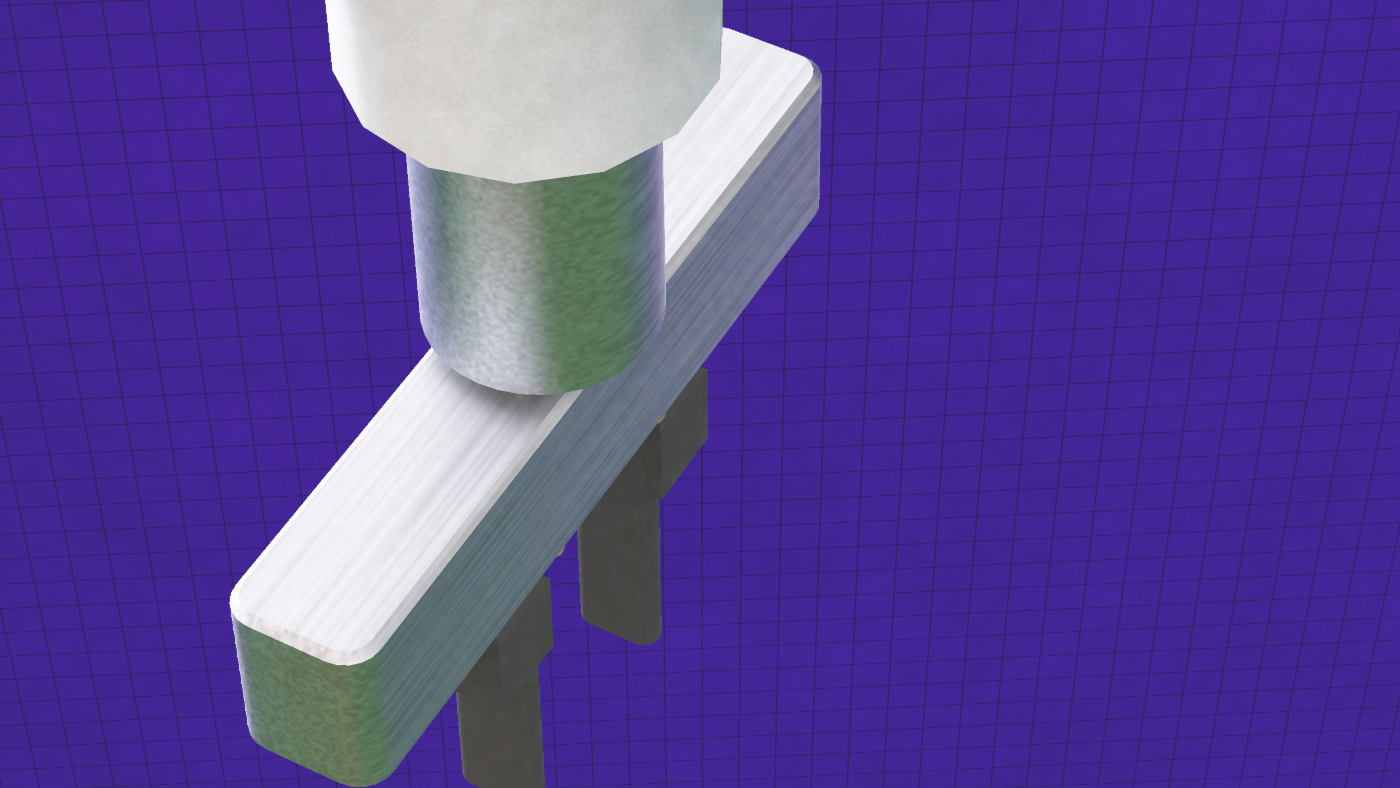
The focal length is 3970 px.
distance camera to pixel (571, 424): 63.8 cm
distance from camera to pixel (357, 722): 61.0 cm
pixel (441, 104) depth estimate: 57.3 cm
